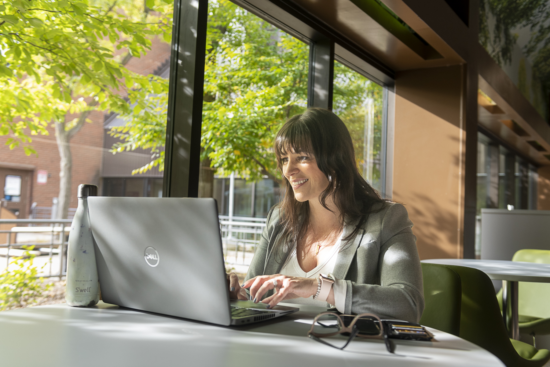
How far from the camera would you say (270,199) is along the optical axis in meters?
2.96

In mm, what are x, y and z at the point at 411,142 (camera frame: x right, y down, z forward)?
(1358, -406, 4289)

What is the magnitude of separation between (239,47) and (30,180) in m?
1.54

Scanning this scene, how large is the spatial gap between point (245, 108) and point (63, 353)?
2.11m

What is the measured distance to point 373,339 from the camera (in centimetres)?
91

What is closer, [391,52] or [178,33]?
[178,33]

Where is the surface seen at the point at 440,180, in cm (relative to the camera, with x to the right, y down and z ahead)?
(158, -3, 411)

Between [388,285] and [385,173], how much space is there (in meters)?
3.35

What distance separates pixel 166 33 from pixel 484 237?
350 cm

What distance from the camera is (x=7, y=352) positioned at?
2.57ft

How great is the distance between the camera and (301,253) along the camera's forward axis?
156 centimetres

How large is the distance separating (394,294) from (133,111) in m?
1.41

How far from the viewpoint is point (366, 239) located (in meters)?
1.34

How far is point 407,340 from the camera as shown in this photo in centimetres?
91

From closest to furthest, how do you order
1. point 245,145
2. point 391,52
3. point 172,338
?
1. point 172,338
2. point 245,145
3. point 391,52

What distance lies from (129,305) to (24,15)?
1.16 m

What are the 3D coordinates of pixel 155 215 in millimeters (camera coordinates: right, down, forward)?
(-268, 71, 963)

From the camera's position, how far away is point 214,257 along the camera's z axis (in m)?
0.87

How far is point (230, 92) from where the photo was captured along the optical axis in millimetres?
2619

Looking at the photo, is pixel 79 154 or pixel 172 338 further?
pixel 79 154

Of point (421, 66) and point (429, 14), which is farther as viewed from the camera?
point (421, 66)

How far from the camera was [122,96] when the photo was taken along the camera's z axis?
75.7 inches

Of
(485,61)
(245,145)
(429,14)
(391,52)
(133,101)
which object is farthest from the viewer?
(485,61)
